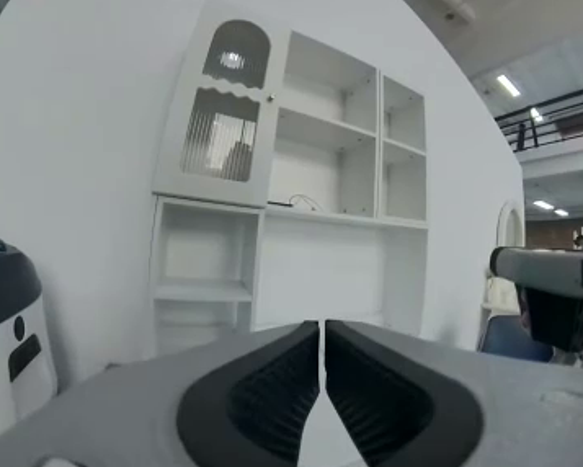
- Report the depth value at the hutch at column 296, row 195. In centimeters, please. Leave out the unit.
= 99.8
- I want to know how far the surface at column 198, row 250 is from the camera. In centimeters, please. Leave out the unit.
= 87.6
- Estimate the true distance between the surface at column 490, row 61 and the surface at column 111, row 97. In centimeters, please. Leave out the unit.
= 612.8
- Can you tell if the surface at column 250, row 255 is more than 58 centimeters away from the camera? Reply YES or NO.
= YES.
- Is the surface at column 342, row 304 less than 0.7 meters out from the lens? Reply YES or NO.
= NO.
